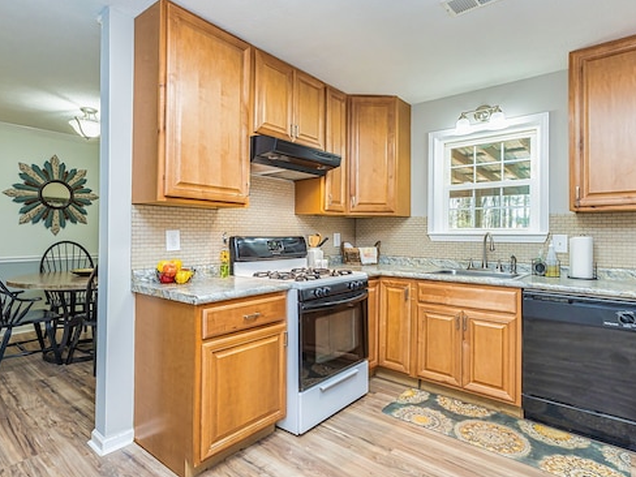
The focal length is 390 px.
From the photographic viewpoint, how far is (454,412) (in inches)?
101

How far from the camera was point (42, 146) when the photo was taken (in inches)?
170

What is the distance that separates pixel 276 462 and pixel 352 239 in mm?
2306

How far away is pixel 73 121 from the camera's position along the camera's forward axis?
11.1 feet

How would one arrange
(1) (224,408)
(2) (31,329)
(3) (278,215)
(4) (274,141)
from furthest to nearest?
(2) (31,329), (3) (278,215), (4) (274,141), (1) (224,408)

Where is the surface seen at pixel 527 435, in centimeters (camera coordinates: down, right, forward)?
(111, 117, 228)

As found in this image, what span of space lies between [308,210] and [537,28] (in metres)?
1.87

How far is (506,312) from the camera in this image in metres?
2.48

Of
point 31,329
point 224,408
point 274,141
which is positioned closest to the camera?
point 224,408

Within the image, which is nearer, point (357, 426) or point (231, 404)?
point (231, 404)

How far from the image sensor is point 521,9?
2.07 m

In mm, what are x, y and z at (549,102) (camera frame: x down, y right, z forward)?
(-977, 1651, 2889)

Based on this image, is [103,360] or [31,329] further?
[31,329]

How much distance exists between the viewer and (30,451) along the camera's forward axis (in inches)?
77.4

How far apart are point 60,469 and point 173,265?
1.09 meters

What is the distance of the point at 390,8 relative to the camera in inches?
80.0

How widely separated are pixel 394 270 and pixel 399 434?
45.9 inches

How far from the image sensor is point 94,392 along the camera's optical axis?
2.72m

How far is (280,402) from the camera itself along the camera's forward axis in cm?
219

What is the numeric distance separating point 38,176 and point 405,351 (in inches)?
170

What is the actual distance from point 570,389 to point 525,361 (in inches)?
9.6

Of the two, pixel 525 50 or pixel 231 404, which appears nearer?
pixel 231 404

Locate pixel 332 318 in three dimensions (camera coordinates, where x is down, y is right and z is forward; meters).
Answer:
(0.50, 0.09, 2.46)
